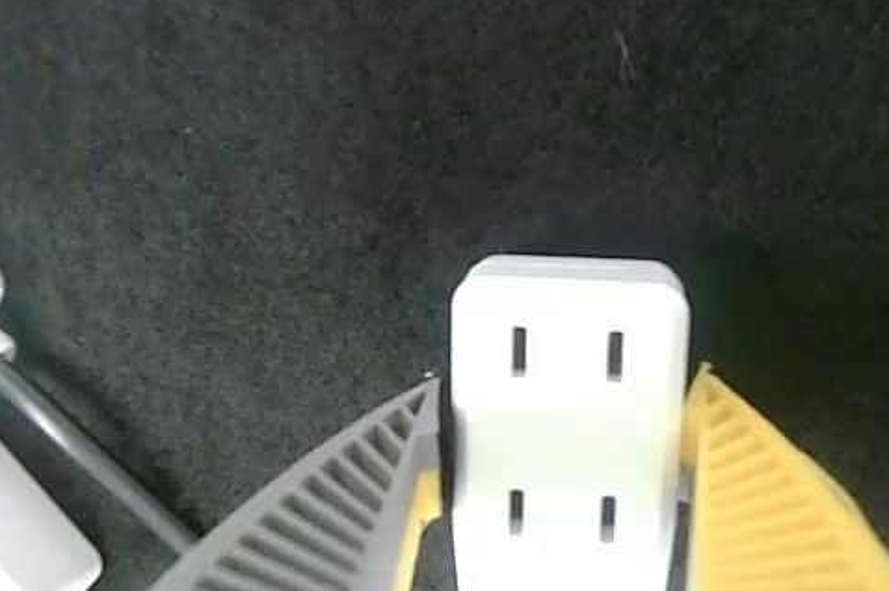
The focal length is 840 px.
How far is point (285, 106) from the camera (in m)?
0.134
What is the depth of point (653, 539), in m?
0.113
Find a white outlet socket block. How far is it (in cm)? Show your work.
Pixel: (568, 344)
Edges: (456, 457), (677, 457)
Apparent span = 677 - 456 = 221 px
True span ≈ 2.9 cm
Depth = focal length · true span / apparent span = 840 · 2.9 / 221 = 11.0 cm
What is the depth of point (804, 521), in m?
0.095
